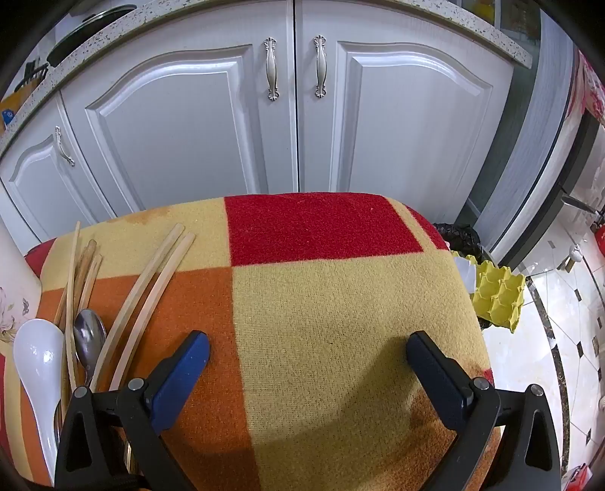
**Of the spot at pixel column 255, row 293 and the spot at pixel column 312, row 175, which one is farther from the camera?**
The spot at pixel column 312, row 175, I'd say.

**If I'm looking through this camera, how far away is the spot at pixel column 218, row 142 in centimeters?**
Close to 34.1 cm.

**Am I right that the spot at pixel column 425, row 419 is closer to the camera than the spot at pixel column 269, row 238, or not?**
yes

**How far is the spot at pixel column 425, row 419 from the spot at pixel column 220, row 161 in centimeters?**
Estimated: 44.8 cm.

**Is the spot at pixel column 290, row 127 out past 47 cm from the camera?**
no

